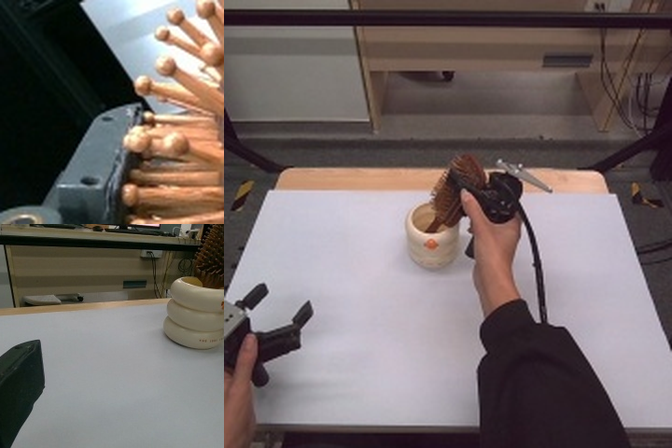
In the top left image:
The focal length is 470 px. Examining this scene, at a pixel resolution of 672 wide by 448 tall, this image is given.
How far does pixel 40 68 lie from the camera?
1.502m

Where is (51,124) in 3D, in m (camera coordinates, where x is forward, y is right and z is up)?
(1.563, -0.183, -0.041)

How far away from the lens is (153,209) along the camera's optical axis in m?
0.086

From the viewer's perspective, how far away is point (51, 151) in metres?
1.563

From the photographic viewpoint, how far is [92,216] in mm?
81

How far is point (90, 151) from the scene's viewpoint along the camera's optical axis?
0.305ft

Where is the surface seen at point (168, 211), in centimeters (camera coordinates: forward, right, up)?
(8.6, 1.1, -1.8)

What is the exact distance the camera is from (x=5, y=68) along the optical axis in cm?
149.3

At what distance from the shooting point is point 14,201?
4.917ft

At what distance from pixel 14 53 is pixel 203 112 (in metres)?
1.474

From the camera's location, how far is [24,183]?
151.6cm

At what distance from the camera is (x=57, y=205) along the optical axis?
0.083 meters

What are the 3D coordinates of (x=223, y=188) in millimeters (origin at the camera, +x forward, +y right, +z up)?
(85, 21, -14)
